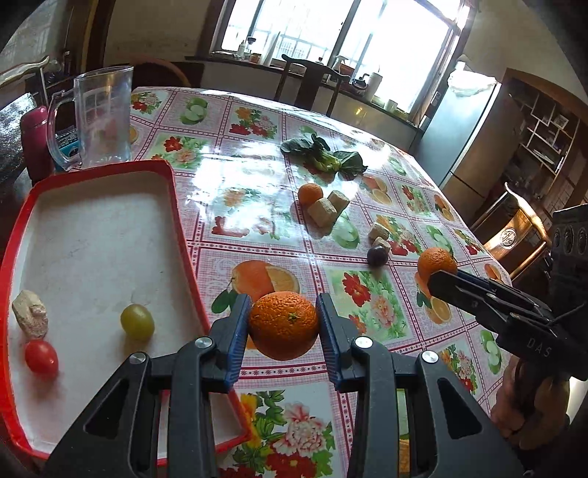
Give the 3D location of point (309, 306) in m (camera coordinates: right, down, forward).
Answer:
(0.013, 0.032, 0.108)

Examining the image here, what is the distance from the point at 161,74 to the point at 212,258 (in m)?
1.690

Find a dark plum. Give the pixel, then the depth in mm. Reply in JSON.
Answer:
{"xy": [377, 255], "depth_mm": 267}

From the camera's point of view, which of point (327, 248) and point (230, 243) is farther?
point (327, 248)

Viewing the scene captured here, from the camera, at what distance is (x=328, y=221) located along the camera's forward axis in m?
0.292

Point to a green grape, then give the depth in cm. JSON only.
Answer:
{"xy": [137, 320], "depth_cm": 12.8}

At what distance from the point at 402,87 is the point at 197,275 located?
6.774 feet

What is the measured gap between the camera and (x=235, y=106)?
41.4cm

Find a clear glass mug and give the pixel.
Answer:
[104, 118]

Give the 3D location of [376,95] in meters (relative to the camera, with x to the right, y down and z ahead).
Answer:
(0.752, -1.168, 1.429)

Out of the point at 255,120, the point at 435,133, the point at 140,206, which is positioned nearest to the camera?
the point at 140,206

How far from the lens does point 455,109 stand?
1.104 metres

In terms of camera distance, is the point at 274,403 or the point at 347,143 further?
the point at 347,143

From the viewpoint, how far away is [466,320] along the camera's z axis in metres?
0.260

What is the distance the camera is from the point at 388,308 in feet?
0.771

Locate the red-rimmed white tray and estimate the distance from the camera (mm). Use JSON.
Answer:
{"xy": [176, 228], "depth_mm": 205}

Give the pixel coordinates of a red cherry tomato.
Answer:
[40,358]

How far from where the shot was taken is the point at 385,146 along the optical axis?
1.902 feet

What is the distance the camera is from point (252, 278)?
0.212m

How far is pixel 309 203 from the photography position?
0.988 ft

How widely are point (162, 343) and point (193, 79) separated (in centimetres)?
170.4

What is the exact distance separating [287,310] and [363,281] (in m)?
0.178

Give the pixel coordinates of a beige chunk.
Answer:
(30, 312)
